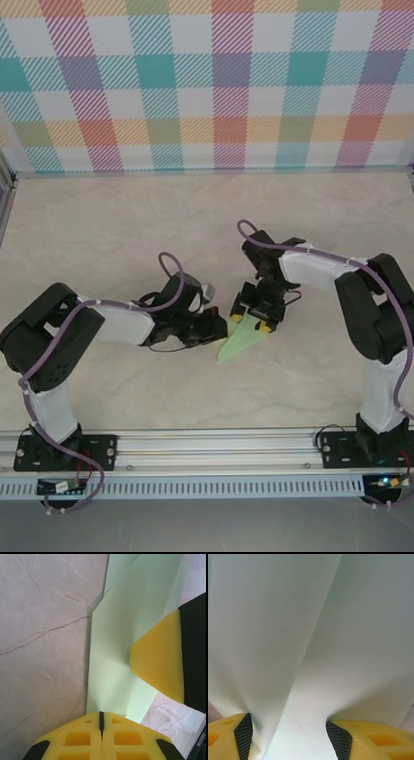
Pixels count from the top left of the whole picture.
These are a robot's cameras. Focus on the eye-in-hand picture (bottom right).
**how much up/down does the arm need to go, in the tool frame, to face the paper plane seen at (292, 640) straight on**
It's 2.2 in up.

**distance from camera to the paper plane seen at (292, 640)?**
Roughly 1.9 in.

